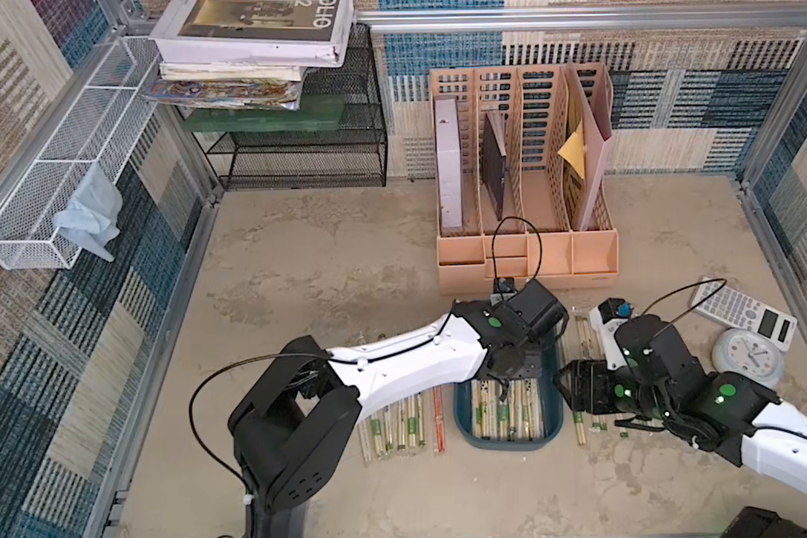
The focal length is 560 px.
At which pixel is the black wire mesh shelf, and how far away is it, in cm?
(355, 156), 122.1 cm
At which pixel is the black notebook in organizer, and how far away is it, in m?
(494, 174), 1.085 m
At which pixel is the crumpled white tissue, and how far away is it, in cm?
(88, 220), 67.3 cm
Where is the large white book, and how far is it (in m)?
(267, 24), 0.850 m
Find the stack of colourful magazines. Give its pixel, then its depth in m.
(224, 86), 0.839 m
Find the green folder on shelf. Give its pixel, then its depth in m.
(307, 118), 0.964 m
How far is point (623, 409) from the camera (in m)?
0.700
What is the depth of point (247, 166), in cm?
122.2
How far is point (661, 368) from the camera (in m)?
0.612
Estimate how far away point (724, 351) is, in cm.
94.3
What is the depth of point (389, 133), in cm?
117.2
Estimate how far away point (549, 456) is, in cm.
87.3
